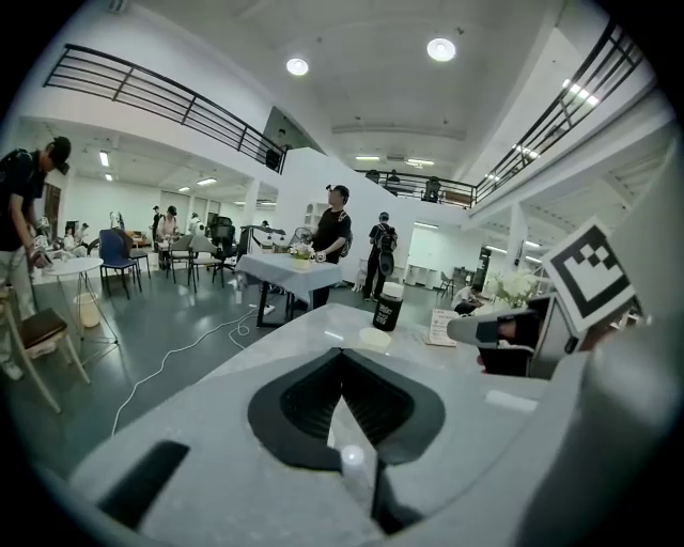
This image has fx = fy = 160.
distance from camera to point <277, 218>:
4227 millimetres
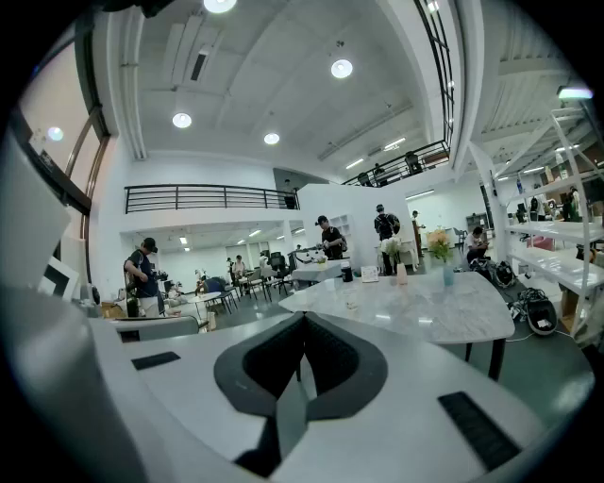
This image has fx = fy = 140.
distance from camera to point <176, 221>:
3172 millimetres
